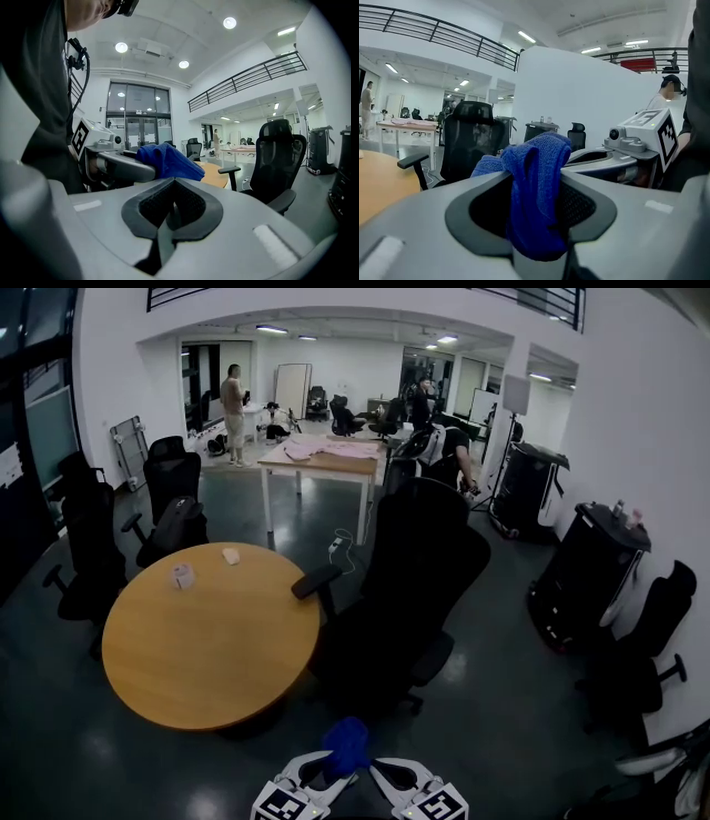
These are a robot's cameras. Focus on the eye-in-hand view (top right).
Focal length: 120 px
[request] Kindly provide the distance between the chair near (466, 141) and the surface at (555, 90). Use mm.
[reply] My estimate is 2464mm.
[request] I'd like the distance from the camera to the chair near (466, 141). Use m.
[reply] Around 0.847m.
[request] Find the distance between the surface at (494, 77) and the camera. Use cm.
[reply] Roughly 326.4cm from the viewpoint.
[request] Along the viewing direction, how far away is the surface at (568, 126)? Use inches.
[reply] It's roughly 99.0in from the lens.
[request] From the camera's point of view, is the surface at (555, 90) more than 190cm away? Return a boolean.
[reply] true
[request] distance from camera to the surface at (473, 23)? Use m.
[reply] The camera is 2.241m from the surface at (473, 23).
